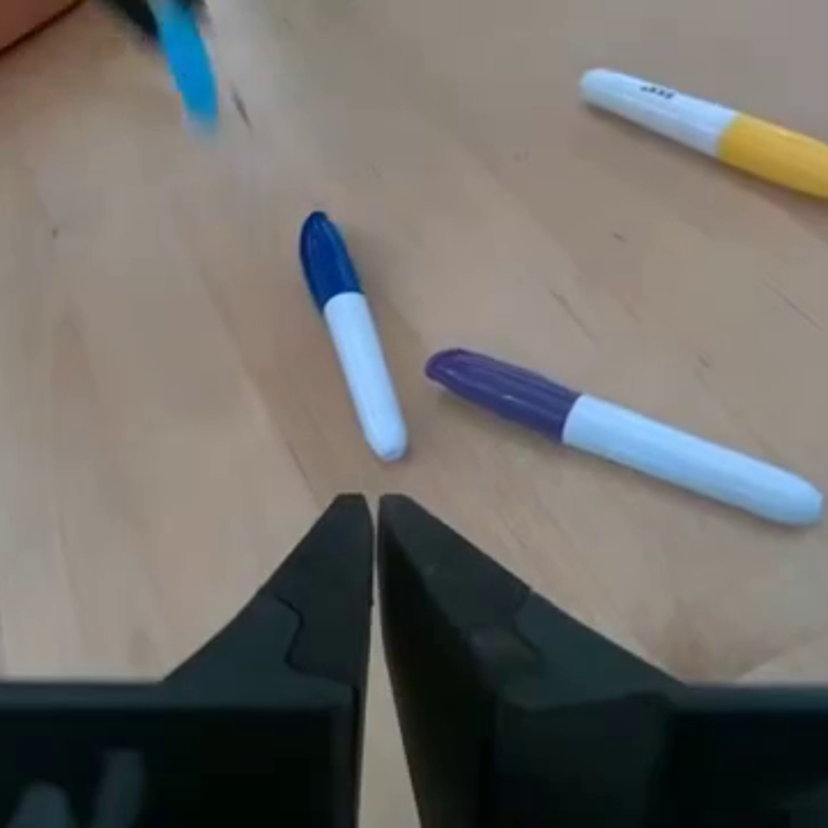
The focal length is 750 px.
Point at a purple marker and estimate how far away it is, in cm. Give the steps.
Pixel: (589, 424)
Edge pixels: (427, 361), (820, 512)
Span in pixels = √((820 − 427)² + (512 − 361)²) = 421 px
Real span ≈ 9.0 cm
Distance from the camera = focal length × real span ÷ span in pixels = 750 × 9.0 ÷ 421 = 16.0 cm
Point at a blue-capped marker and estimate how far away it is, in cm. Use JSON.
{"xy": [327, 265], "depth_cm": 22.0}
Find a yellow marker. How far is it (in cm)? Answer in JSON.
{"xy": [783, 157], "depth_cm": 18.7}
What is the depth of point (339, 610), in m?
0.07
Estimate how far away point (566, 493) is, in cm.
17.2
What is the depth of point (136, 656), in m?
0.19
